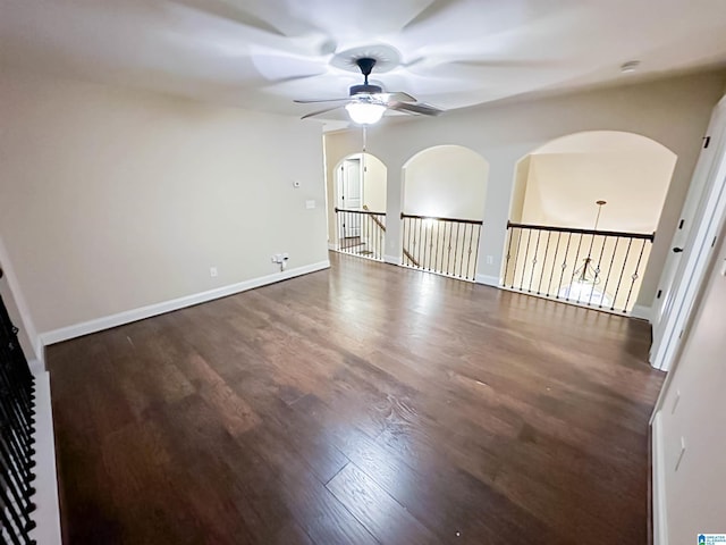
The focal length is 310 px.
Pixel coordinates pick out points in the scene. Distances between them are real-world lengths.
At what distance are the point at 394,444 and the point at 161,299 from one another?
326 cm

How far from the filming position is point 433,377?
2.56m

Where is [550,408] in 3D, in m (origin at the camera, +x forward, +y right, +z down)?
(2.22, 1.34, 0.97)

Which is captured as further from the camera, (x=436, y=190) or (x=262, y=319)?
(x=436, y=190)

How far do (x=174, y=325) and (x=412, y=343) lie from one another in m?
2.63

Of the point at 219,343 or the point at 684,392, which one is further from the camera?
the point at 219,343

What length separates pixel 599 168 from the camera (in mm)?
5371

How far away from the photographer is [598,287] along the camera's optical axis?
7684 mm

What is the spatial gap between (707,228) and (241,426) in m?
3.62

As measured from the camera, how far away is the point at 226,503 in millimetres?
1591

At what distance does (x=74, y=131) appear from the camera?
2.85 meters

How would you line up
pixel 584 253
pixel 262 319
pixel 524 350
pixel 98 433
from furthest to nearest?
pixel 584 253
pixel 262 319
pixel 524 350
pixel 98 433

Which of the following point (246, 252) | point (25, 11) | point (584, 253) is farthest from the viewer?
point (584, 253)

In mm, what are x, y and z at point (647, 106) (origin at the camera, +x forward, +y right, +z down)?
(3127, 2868, -1678)

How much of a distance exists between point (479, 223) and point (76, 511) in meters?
4.84

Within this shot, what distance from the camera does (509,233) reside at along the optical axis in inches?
175

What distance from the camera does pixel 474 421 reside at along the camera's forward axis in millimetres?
2105

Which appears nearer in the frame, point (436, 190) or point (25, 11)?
point (25, 11)

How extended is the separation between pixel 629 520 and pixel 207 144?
186 inches

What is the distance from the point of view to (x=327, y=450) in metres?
1.90

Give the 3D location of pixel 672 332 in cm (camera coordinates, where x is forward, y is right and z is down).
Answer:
(254, 254, 49)

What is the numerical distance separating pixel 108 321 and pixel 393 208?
4.33 meters

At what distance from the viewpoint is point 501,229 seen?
4.42m
